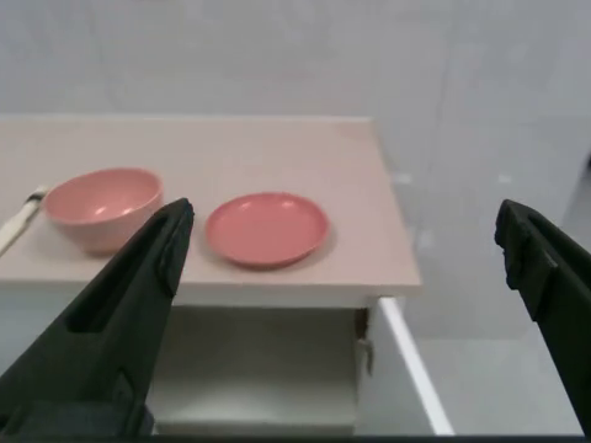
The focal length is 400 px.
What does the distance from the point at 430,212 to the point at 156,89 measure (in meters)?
0.783

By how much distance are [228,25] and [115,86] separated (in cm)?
32.1

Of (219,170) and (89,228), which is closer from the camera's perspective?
(89,228)

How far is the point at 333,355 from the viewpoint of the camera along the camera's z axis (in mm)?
810

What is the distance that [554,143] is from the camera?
3.201ft

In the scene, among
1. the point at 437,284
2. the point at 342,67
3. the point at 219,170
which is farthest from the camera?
the point at 437,284

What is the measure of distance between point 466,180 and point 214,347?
2.485 ft

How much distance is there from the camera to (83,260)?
1.766ft

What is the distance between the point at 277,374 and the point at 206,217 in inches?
14.41

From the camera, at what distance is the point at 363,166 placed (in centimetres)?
73.1

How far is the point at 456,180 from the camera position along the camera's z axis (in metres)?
1.058

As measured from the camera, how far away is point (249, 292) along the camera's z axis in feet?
1.606

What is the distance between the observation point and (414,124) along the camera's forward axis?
3.206 ft

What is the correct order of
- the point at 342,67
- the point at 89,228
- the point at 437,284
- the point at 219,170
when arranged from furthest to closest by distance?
the point at 437,284
the point at 342,67
the point at 219,170
the point at 89,228

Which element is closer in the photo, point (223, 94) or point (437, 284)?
point (223, 94)

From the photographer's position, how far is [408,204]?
1110 mm

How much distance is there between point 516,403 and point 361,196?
36.52 inches

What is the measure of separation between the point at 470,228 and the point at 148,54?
0.959 m

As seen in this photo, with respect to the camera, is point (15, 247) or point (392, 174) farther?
point (392, 174)

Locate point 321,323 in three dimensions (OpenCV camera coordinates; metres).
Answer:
(0.057, 0.223, 0.874)

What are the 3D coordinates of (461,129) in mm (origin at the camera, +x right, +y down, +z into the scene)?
(411, -227, 976)

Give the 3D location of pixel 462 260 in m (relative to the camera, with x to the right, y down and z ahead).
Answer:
(0.516, 0.122, 1.218)

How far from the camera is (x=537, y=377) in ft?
3.901
